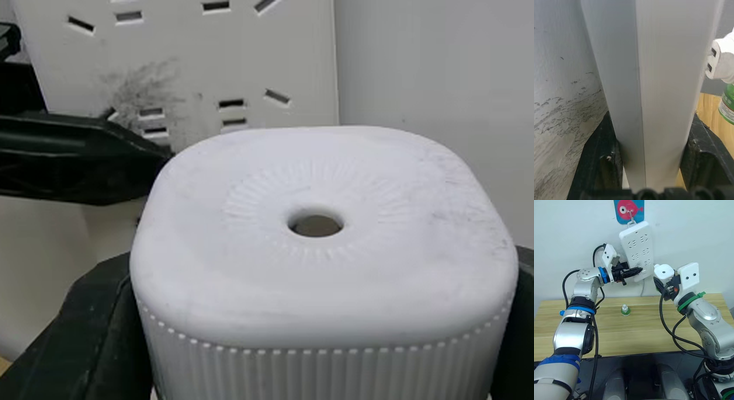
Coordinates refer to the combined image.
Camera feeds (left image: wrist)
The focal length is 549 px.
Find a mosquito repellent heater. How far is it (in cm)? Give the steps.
Position in the image: (322, 274)
Opposite edges: (142, 324), (508, 315)
Size in pixels = sqrt((508 - 142)^2 + (324 - 315)^2) = 366 px
Physical size ≈ 4.9 cm
Distance = focal length * physical size / size in pixels = 549 * 4.9 / 366 = 7.4 cm
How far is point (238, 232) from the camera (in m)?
0.080
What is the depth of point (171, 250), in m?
0.076
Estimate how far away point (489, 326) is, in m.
0.070
